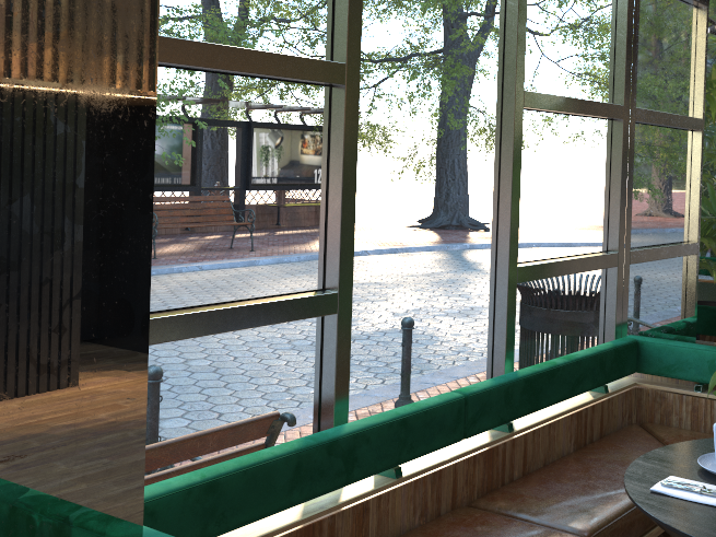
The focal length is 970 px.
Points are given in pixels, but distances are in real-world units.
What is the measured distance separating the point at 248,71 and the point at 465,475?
62.9 inches

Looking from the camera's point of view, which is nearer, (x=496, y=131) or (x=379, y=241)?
(x=379, y=241)

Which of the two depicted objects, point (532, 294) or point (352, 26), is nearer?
point (352, 26)

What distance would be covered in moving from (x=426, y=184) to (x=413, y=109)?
27 centimetres

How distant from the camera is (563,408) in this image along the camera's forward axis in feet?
13.1

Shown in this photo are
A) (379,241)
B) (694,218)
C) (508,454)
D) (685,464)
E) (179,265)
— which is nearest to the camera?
(179,265)

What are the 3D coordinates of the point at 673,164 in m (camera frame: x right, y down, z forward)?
(1.46, -0.47, 4.34)

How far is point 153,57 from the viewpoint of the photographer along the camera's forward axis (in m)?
2.00

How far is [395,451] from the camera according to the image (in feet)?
10.2

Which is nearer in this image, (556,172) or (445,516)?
(445,516)

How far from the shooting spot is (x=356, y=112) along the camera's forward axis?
302cm

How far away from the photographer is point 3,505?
189cm

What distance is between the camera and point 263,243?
9.45 ft

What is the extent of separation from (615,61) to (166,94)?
256cm

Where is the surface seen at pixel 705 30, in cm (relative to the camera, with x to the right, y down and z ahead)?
(157, -108, 418)

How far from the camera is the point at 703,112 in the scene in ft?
13.8

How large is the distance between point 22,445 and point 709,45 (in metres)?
3.44

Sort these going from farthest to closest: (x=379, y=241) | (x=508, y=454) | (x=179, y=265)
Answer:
1. (x=508, y=454)
2. (x=379, y=241)
3. (x=179, y=265)

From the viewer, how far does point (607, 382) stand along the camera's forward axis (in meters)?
4.19

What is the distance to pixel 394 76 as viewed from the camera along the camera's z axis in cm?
323

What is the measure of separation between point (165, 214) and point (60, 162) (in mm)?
737

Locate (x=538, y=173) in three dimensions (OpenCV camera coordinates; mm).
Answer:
(746, -393, 3986)

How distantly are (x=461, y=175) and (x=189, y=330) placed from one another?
1.33m
